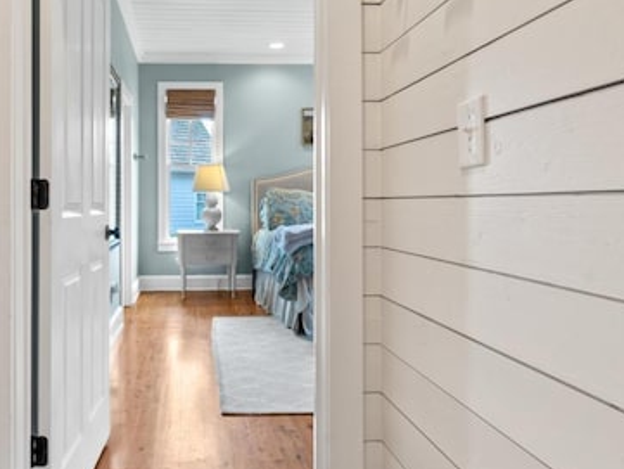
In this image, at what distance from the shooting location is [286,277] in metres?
4.03

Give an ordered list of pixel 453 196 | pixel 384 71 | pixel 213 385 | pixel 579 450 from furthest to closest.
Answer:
pixel 213 385 > pixel 384 71 > pixel 453 196 > pixel 579 450

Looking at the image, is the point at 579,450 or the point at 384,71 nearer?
the point at 579,450

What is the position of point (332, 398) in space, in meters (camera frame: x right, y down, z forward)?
(0.04, 0.42, 1.40)

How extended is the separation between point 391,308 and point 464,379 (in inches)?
13.9

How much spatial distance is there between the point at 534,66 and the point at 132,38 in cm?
475

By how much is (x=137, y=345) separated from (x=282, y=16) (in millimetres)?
2946

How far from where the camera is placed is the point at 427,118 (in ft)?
3.85

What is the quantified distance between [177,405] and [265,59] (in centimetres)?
427

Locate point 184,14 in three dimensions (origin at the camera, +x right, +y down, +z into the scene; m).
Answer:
(-1.08, -1.85, 4.33)

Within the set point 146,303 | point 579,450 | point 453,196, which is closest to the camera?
point 579,450

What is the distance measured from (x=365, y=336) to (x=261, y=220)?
175 inches

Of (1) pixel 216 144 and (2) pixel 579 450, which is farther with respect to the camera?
(1) pixel 216 144

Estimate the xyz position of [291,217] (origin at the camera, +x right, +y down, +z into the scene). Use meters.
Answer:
(-0.24, -0.18, 5.53)

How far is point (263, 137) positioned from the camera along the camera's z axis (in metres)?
6.00

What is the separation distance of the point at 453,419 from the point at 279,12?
4.03 metres

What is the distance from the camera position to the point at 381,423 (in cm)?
143

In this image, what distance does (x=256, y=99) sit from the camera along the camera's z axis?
19.5ft

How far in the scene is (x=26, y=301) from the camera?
1304mm

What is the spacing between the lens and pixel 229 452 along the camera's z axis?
215cm

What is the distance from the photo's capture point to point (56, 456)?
143cm

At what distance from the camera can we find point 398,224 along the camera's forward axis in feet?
4.36
